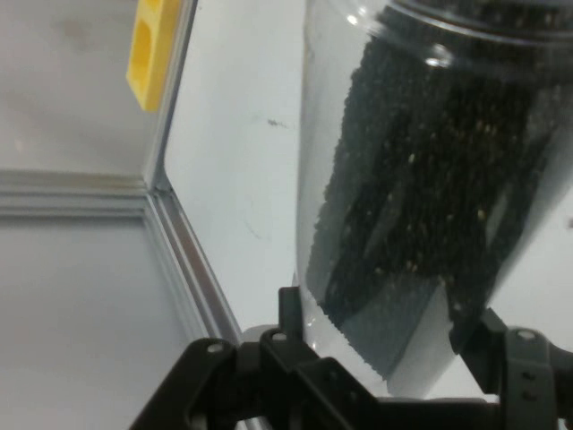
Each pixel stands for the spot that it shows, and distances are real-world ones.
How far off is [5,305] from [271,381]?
702mm

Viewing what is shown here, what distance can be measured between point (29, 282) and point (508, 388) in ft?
2.543

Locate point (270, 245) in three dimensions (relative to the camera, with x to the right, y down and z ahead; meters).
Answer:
(-0.016, 0.031, 0.537)

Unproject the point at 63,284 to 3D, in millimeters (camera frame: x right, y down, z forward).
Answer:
(-322, 101, 785)

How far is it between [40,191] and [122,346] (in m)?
0.301

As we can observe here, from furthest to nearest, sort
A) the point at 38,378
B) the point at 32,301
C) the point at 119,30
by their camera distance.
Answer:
1. the point at 119,30
2. the point at 32,301
3. the point at 38,378

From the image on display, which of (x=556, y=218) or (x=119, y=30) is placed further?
(x=119, y=30)

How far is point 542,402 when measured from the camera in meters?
0.103

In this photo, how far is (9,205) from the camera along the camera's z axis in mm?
840

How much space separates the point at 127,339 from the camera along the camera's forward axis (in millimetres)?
748

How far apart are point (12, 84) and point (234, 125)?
0.780m

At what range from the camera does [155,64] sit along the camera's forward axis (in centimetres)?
89.4

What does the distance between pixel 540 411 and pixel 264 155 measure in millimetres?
467

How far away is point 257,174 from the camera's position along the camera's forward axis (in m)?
0.564

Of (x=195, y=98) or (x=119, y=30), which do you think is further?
(x=119, y=30)

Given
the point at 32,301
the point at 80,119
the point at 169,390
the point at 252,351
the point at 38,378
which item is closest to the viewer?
the point at 169,390

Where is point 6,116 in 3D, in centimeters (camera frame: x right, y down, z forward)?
(-55.0, -19.2, 107.3)

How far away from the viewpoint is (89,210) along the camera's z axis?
915 mm

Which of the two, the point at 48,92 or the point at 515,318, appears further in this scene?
the point at 48,92

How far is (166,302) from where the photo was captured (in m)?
0.830

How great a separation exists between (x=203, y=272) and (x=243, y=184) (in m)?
0.307

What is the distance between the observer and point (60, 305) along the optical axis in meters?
0.754

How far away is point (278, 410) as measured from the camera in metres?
0.125
